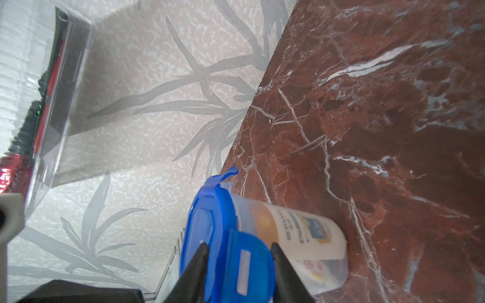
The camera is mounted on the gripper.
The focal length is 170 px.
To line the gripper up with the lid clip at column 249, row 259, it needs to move 0.5 cm to the right.
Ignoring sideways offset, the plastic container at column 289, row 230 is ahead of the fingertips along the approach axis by 3.1 cm.
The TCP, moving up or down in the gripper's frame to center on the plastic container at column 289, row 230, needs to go 2.2 cm down.
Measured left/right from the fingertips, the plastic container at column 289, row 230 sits 4.0 cm to the right.
